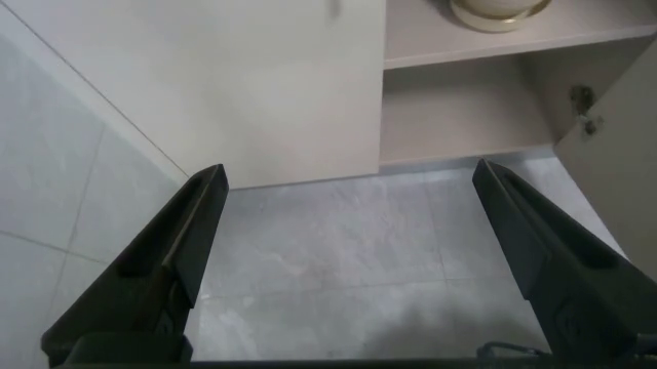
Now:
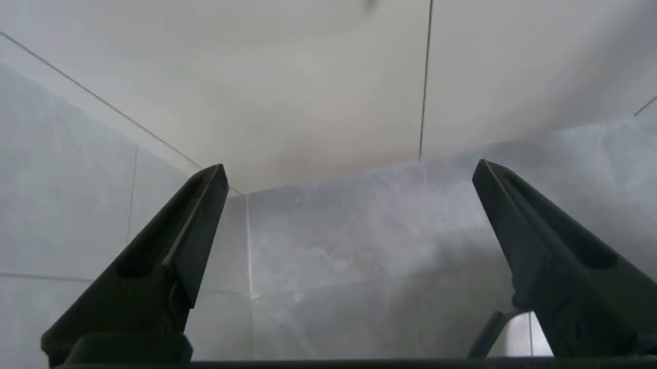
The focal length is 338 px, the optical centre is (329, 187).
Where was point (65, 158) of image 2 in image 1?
[28, 118]
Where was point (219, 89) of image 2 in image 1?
[189, 74]
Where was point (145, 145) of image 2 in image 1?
[112, 122]
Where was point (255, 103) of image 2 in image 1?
[222, 92]
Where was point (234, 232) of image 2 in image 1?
hidden
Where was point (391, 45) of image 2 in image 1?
[349, 53]
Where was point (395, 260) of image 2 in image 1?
[349, 271]
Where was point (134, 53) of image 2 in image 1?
[112, 26]
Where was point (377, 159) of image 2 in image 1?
[337, 167]
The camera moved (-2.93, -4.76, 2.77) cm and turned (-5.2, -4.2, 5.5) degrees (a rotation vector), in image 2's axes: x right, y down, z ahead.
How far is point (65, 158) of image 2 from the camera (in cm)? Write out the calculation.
Match in image 1: (28, 118)
Lens distortion: small
Without the rotation = (28, 118) rotated by (5.2, 4.2, -5.5) degrees = (59, 118)
Parallax in y = 118 - 158 = -40 px
Pixels from centre = 118 - 187 = -69 px
Depth = (focal length * move down - pixels from centre * move ahead) / parallax = (338 * (-4.76) - (-69) * 2.77) / (-40) = (-1608.88 - (-191.13)) / (-40) = -1417.75 / (-40) = 35.4 cm
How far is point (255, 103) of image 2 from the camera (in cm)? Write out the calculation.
Match in image 1: (222, 92)
Lens distortion: small
Without the rotation = (222, 92) rotated by (5.2, 4.2, -5.5) degrees = (236, 70)
Parallax in y = 70 - 103 = -33 px
Pixels from centre = 70 - 187 = -117 px
Depth = (focal length * move down - pixels from centre * move ahead) / parallax = (338 * (-4.76) - (-117) * 2.77) / (-33) = (-1608.88 - (-324.09)) / (-33) = -1284.79 / (-33) = 38.9 cm
